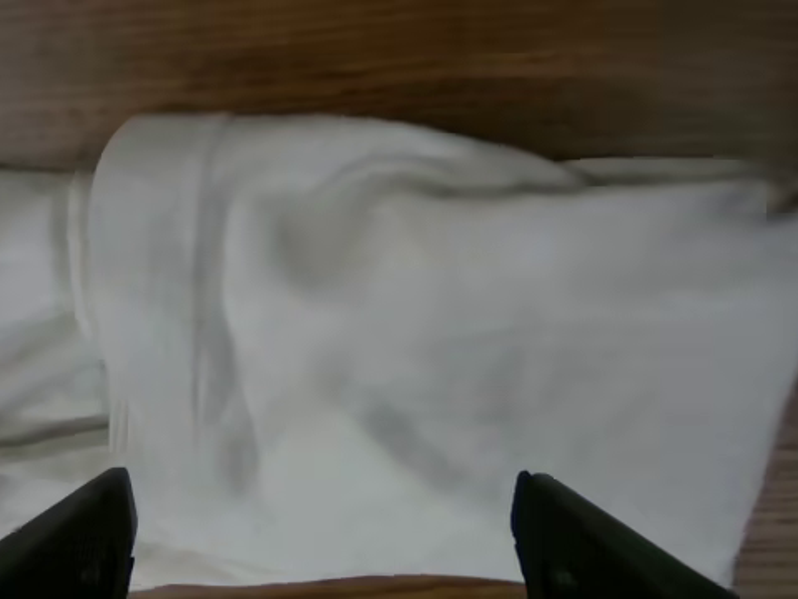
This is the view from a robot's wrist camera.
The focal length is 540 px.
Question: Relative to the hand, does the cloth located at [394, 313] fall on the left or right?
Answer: right

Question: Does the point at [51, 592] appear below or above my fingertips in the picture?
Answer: below

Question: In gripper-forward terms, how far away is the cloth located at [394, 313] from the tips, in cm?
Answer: 7.1 cm

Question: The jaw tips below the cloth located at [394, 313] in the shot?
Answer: yes

